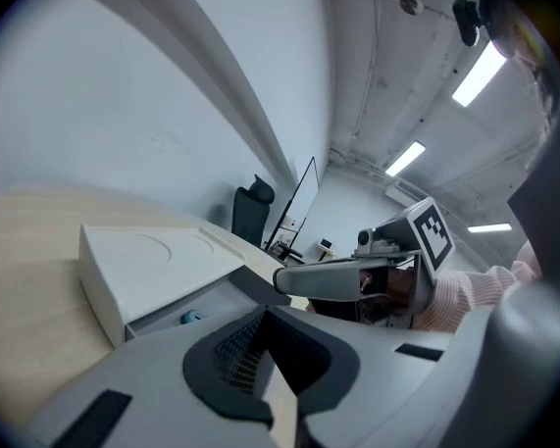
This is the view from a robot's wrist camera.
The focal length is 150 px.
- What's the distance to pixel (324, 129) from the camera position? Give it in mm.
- Its depth is about 2173 mm.
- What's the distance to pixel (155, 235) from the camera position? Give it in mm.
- Its depth is about 194 mm.
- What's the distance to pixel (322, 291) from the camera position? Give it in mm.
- Its depth is about 118 mm.
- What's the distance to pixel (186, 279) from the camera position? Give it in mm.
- Its depth is about 152 mm.
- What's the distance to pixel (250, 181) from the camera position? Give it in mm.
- Its depth is about 1335 mm.
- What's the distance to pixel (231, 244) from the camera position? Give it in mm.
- Its depth is about 591 mm.
